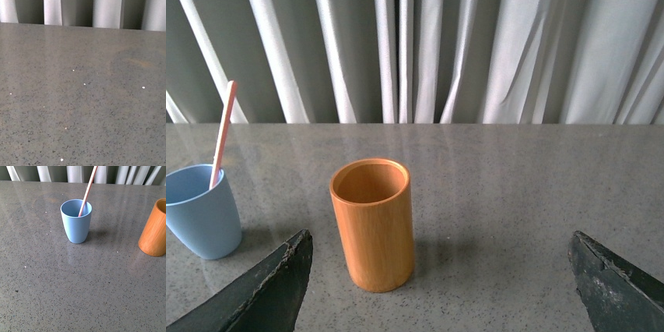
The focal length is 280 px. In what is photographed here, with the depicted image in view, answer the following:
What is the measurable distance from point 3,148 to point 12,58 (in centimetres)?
25.0

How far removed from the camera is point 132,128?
44.6 centimetres

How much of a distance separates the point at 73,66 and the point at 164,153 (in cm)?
25.5

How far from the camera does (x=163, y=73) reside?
0.577 metres

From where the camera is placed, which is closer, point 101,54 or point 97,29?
point 101,54

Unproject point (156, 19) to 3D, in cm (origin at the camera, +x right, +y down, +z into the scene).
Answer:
(18.8, -16.2, 71.9)

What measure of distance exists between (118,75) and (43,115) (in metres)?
0.182

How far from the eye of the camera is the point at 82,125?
0.444 meters

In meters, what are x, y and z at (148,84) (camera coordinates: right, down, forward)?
(0.123, 0.002, 0.543)

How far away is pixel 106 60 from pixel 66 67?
0.090 metres

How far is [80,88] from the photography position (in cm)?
52.1

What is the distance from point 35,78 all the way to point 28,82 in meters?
0.017

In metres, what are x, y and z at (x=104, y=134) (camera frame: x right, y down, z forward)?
(0.031, 0.077, 0.432)

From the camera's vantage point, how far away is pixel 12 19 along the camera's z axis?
2.416ft

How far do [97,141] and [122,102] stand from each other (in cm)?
10.1

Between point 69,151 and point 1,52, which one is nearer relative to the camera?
point 69,151

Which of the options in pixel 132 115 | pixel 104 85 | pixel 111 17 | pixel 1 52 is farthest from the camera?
pixel 111 17

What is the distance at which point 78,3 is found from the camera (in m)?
0.713

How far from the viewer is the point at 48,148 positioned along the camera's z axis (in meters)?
0.404

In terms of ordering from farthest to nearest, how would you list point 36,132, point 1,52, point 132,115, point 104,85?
point 1,52 → point 104,85 → point 132,115 → point 36,132

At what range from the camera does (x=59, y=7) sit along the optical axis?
701 mm

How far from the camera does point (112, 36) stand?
70.8cm
